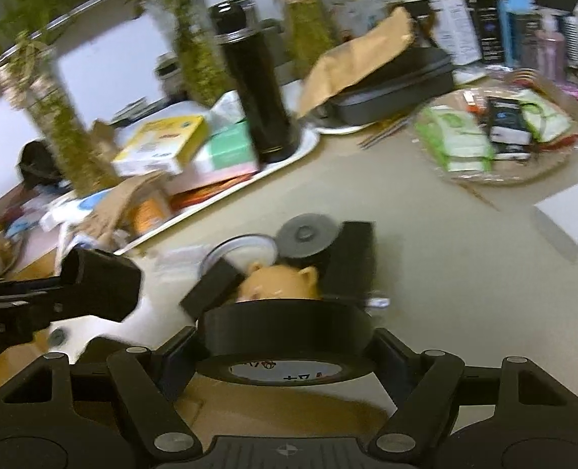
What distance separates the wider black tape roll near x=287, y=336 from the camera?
around 10.7 cm
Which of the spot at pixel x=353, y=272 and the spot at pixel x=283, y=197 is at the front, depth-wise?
the spot at pixel x=353, y=272
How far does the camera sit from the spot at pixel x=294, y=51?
around 67.5 cm
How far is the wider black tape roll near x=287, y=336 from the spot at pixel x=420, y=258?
around 26.4 cm
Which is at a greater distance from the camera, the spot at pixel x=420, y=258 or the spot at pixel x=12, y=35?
the spot at pixel x=12, y=35
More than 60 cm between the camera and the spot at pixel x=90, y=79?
yes
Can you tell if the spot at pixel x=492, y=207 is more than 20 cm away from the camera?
yes
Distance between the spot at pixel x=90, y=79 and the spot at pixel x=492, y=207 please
around 108.0 cm
